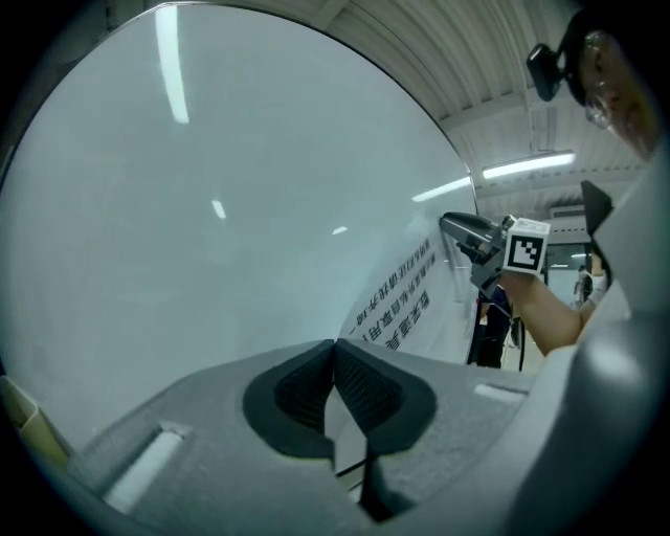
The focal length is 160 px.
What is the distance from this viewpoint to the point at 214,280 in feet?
0.322

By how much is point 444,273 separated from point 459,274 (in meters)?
0.103

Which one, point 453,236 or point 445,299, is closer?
point 453,236

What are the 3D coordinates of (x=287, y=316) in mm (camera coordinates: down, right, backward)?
(42, -41, -128)

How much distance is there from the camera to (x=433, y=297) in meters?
0.267

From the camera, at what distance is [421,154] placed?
0.271m

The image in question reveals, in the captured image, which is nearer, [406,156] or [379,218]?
[379,218]

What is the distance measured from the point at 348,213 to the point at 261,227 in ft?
0.296

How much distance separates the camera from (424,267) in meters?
0.248

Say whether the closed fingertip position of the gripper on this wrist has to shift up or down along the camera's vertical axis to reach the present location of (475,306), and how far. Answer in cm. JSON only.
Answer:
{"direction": "down", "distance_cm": 9.3}

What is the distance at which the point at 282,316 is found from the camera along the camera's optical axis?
125 mm

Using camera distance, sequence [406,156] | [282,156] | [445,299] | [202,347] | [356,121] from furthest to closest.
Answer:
[445,299], [406,156], [356,121], [282,156], [202,347]

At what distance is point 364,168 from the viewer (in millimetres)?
180

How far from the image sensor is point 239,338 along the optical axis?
0.347 feet

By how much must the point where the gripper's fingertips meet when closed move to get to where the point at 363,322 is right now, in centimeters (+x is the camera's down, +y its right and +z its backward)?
(1.1, 2.4, -6.4)

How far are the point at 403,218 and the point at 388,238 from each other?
0.050 metres

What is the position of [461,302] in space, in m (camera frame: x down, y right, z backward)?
(0.097, 0.343, -0.363)

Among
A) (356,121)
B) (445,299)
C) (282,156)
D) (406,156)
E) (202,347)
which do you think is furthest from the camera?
(445,299)

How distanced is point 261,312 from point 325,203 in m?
0.115

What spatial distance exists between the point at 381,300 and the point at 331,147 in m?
0.192

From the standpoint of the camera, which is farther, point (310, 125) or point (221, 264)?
point (310, 125)

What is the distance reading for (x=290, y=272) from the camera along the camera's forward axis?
0.130 metres

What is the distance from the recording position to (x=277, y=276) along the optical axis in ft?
0.408

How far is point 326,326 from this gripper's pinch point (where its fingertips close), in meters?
0.042

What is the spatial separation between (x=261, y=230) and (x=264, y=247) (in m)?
0.014

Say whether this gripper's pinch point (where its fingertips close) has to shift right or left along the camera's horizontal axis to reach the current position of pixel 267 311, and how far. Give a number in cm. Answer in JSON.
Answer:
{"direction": "left", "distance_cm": 6.3}

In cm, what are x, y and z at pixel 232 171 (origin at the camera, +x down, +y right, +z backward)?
(-7.8, -8.4, -10.3)
